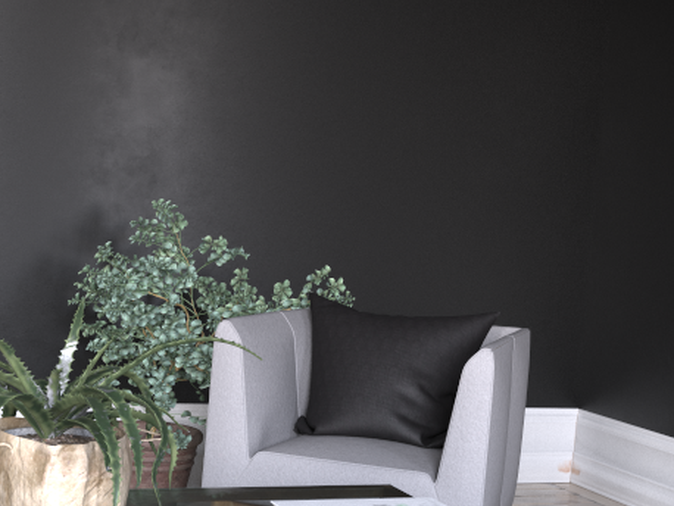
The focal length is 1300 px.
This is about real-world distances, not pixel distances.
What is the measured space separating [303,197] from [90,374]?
3301mm

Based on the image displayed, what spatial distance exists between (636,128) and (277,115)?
61.6 inches

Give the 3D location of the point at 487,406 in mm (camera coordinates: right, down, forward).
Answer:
(395, 402, 3407)

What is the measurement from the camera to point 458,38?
5518 millimetres

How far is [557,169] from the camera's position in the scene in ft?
18.8

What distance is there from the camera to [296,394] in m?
3.96

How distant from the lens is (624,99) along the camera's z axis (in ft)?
18.6

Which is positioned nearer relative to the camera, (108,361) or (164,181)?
(108,361)

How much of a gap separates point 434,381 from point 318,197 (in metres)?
1.67

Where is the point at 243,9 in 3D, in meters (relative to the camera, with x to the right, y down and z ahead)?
(-0.37, -0.96, 5.16)

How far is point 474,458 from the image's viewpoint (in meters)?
3.42

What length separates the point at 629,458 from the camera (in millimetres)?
5433

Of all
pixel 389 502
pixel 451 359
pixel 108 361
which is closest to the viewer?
pixel 389 502

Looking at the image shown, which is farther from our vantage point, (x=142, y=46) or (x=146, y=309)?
(x=142, y=46)

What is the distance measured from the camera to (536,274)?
5.73 metres

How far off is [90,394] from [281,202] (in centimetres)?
331

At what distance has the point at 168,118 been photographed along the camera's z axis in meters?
5.08

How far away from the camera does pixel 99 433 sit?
1.93 m

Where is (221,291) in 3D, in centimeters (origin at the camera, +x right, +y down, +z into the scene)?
(-42, 14, 486)

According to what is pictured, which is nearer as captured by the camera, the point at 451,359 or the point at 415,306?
the point at 451,359

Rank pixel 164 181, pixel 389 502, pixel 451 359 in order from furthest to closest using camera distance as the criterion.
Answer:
pixel 164 181 > pixel 451 359 > pixel 389 502

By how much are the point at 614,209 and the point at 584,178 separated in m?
0.21

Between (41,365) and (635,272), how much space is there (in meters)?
2.44
